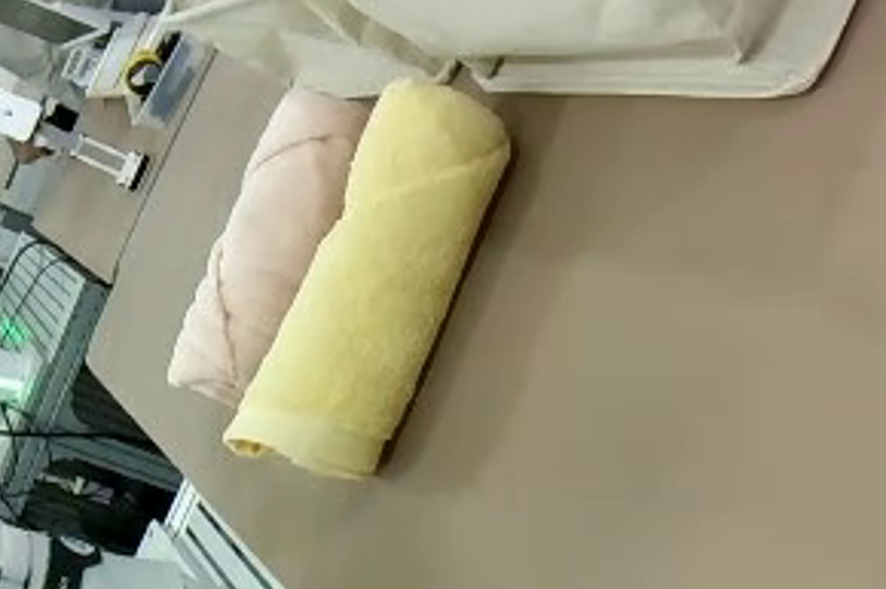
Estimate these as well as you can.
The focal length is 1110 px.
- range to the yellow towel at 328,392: 22 inches
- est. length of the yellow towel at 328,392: 8 inches
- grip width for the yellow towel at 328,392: 3 inches
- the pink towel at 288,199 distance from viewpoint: 27 inches
